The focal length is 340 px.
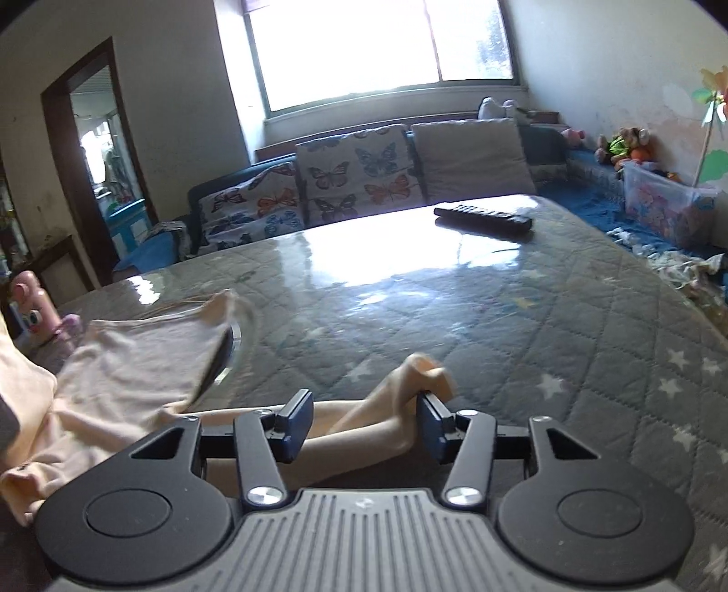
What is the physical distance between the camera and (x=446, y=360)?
0.818ft

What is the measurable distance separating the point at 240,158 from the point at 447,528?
2.186m

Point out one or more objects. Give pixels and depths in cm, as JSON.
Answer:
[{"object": "table", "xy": [501, 310], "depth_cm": 28.6}]

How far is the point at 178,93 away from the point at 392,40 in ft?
5.431

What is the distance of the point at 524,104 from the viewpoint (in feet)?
6.928

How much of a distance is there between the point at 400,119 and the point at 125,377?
2.474m

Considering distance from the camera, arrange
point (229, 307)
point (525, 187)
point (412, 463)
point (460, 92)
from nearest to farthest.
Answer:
1. point (412, 463)
2. point (229, 307)
3. point (525, 187)
4. point (460, 92)

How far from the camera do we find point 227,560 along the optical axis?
0.119 ft

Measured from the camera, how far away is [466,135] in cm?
155.8

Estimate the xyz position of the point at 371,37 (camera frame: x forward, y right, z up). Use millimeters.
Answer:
(1979, 48, 2185)

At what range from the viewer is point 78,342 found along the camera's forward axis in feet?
1.381

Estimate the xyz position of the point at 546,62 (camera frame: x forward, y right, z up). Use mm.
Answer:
(1610, 1273, 1780)

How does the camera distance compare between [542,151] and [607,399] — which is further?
[542,151]

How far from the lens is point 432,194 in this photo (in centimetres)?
167.8

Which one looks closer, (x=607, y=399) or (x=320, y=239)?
(x=607, y=399)

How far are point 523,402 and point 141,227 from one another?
13.199 feet

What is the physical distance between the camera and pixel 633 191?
101.1cm

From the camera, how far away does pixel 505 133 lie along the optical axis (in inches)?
60.76
